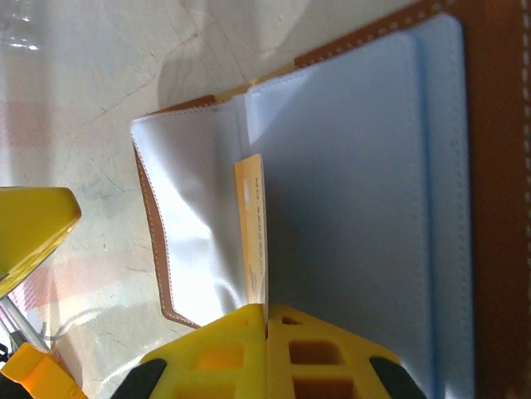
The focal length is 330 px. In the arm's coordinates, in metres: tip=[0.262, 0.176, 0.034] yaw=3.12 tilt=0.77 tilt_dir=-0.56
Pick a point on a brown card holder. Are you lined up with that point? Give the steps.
Brown card holder: pixel (496, 25)
Where the gripper would land if it went straight down: (302, 303)
Error right in the image ≈ 0.048 m
Error up in the image ≈ 0.074 m
Image right, in the arm's axes = (cos(yaw), sin(yaw)) = (cos(3.12), sin(3.12)) = (-1.000, 0.022)
Image up, in the arm's axes = (-sin(yaw), cos(yaw)) = (-0.022, -1.000)
Move = error right · image right + error up · image up = 0.048 · (-1.000, 0.022) + 0.074 · (-0.022, -1.000) = (-0.050, -0.073) m
Goal = tip + move = (0.262, 0.176) + (-0.050, -0.073) = (0.212, 0.103) m
Length of the move = √((-0.050)² + (-0.073)²) = 0.088 m
Lined up (within 0.02 m)? 0.088 ≥ 0.02, so no
